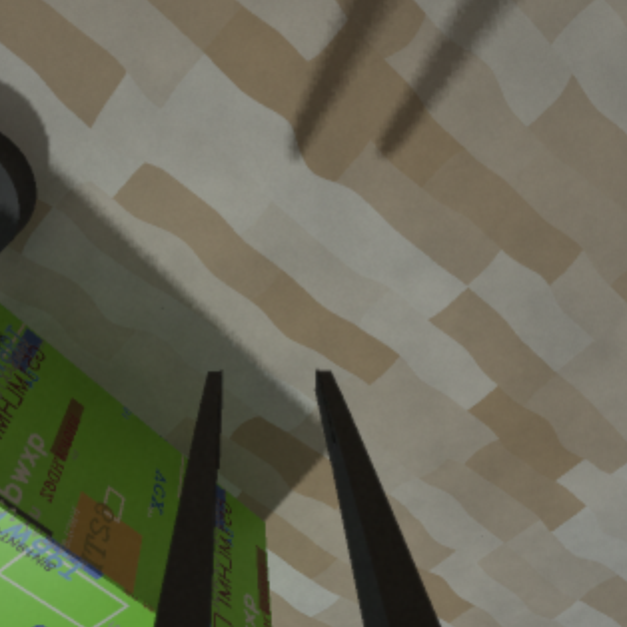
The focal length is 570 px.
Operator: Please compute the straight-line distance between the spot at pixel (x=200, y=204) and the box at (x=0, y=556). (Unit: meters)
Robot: around 0.144 metres
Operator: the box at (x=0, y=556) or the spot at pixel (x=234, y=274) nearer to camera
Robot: the box at (x=0, y=556)
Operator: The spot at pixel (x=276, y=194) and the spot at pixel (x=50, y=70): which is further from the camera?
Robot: the spot at pixel (x=276, y=194)
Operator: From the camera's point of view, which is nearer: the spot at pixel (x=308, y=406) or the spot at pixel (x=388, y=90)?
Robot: the spot at pixel (x=388, y=90)
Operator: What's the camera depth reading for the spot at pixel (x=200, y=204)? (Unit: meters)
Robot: around 0.228 metres
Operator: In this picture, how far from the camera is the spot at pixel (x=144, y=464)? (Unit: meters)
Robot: around 0.258 metres
